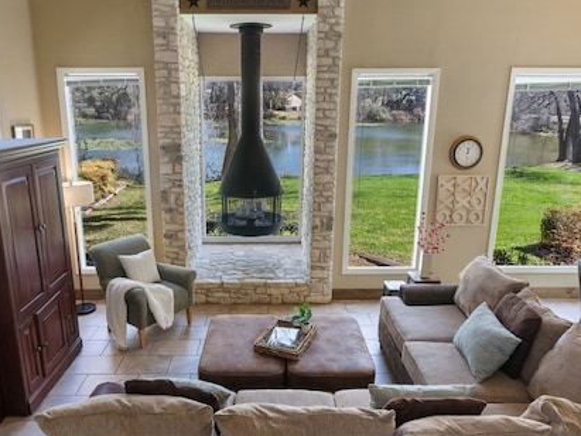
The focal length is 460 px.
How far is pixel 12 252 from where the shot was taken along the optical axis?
322 centimetres

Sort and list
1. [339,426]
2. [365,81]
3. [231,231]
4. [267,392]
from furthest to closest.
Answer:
[231,231] > [365,81] > [267,392] > [339,426]

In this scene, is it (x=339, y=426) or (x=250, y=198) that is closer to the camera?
(x=339, y=426)

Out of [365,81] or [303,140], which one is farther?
[303,140]

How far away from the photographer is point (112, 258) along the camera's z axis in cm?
473

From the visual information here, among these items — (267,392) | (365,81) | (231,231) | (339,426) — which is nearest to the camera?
(339,426)

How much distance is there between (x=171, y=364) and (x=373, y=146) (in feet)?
11.0

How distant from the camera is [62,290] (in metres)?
4.09

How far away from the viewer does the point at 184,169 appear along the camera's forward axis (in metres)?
5.24

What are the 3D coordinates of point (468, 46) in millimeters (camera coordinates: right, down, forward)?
(1983, -1915, 5164)

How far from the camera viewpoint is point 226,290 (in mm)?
5543

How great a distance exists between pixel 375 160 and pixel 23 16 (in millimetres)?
4184

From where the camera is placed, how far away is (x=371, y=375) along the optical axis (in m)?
3.37

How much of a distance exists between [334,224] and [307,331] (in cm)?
196

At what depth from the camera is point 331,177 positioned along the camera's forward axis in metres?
5.26

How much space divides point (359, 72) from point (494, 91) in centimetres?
157

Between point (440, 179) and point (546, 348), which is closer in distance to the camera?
point (546, 348)

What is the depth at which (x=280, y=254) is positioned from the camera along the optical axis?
659 centimetres

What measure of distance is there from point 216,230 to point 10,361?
12.8 feet

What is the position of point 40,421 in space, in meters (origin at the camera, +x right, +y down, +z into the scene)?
(-1.16, 0.94, 2.07)

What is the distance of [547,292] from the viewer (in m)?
5.98

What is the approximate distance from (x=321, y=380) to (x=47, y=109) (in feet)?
14.0

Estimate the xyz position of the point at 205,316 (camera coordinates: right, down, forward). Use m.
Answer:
(-0.98, 1.14, 5.23)
